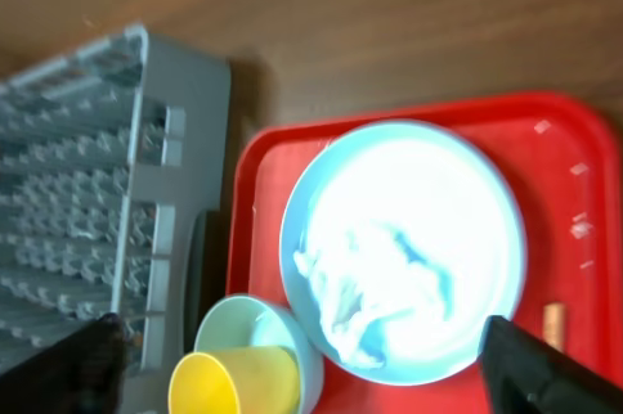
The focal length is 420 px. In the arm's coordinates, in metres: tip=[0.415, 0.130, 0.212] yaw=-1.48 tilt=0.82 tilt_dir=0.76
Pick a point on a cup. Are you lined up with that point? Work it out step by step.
Cup: at (234, 381)
Spot straight below the gripper: (488, 287)
Gap right in the picture ≈ -0.151 m
Gap up in the picture ≈ -0.065 m
Picture right, in the arm's axes = (cos(yaw), sin(yaw)) = (cos(-1.48), sin(-1.48)) = (0.091, -0.996)
Picture up, in the arm's axes = (-sin(yaw), cos(yaw)) = (0.996, 0.091)
Move = gap right * picture right + gap up * picture up = -0.151 * (0.091, -0.996) + (-0.065) * (0.996, 0.091) = (-0.078, 0.144) m
New position = tip + move = (0.415, 0.130) + (-0.078, 0.144) = (0.337, 0.274) m
Distance to move = sqrt((-0.078)^2 + 0.144^2) = 0.164 m
Lined up (within 0.02 m)? 0.164 >= 0.02, so no
